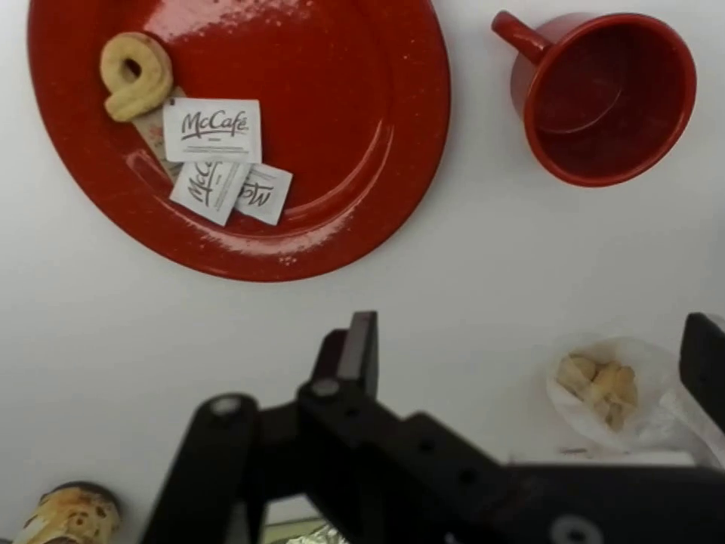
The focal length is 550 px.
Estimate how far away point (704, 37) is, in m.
0.36
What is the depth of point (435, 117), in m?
0.36
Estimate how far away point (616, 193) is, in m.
0.41
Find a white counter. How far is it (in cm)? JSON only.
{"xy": [482, 257], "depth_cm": 43.3}
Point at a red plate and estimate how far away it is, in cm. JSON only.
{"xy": [340, 83], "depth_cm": 36.6}
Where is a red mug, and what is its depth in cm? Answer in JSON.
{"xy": [607, 103], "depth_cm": 37.1}
